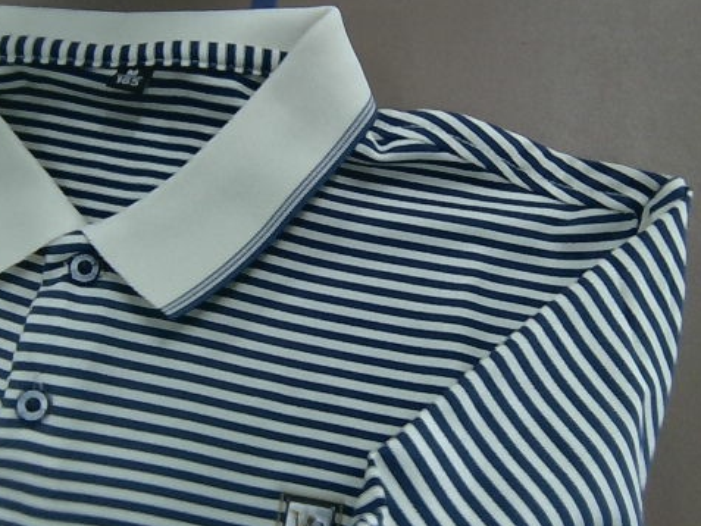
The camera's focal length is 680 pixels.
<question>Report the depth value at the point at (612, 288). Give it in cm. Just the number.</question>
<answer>21.9</answer>
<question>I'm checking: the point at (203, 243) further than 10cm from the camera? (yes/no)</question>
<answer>yes</answer>
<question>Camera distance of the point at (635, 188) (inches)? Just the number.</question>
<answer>9.7</answer>
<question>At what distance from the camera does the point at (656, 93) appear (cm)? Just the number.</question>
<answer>26.6</answer>
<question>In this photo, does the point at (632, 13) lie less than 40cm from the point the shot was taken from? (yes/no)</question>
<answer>yes</answer>
